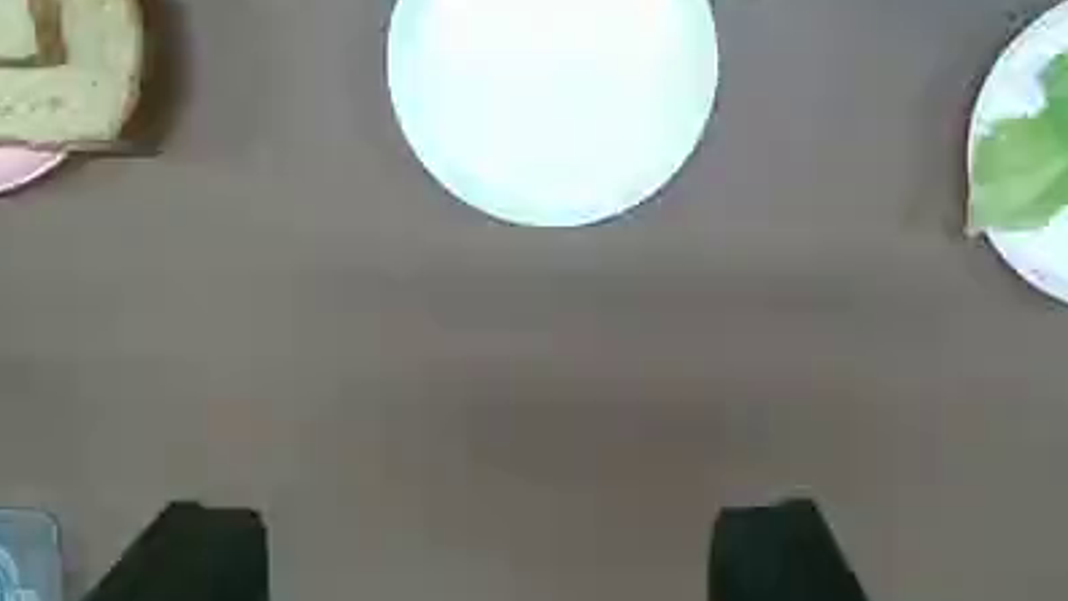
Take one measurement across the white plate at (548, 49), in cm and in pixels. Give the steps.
Physical span ≈ 18.5 cm
Opposite edges: (387, 60), (716, 60)
Span in pixels = 716 - 387 = 329 px
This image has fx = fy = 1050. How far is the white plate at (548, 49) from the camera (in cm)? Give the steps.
Depth = focal length · physical span / span in pixels = 1050 · 18.5 / 329 = 59.0 cm
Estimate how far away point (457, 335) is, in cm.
62.3
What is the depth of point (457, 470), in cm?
63.4
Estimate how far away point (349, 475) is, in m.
0.637
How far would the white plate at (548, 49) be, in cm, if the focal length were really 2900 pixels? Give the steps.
Depth = focal length · physical span / span in pixels = 2900 · 18.5 / 329 = 163.1 cm
